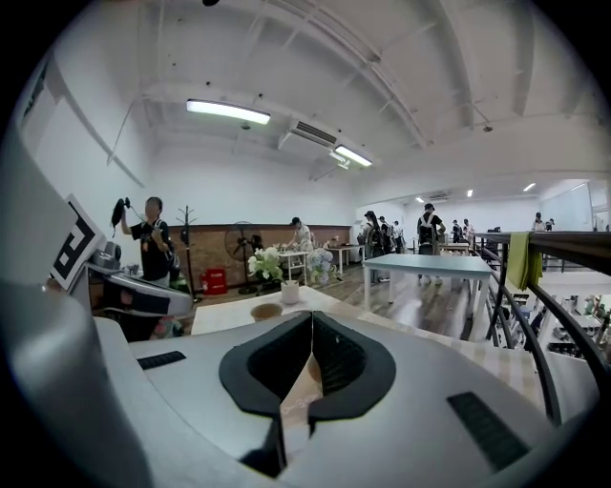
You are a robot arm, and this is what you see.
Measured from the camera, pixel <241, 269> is 295 centimeters away.
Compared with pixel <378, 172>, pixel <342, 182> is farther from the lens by 65 centimeters.
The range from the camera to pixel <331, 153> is 268 centimeters.
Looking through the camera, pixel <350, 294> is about 244 centimeters away.
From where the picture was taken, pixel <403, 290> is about 231 centimeters away.
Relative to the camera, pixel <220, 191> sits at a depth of 259 centimeters.
